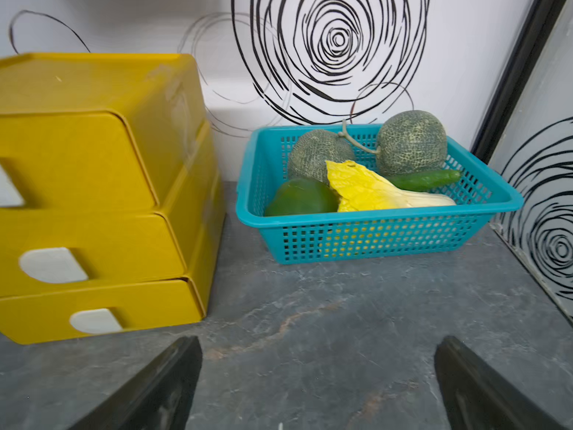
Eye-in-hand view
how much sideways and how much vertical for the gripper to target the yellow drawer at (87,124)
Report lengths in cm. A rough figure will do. left by 14 cm / up by 6 cm
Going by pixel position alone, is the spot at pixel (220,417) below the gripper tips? yes
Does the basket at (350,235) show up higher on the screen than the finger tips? yes
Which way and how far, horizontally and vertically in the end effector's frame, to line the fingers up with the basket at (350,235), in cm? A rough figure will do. right by 4 cm / down by 8 cm
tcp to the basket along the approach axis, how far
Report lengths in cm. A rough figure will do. 20 cm
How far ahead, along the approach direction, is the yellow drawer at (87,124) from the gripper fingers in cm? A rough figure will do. 9 cm
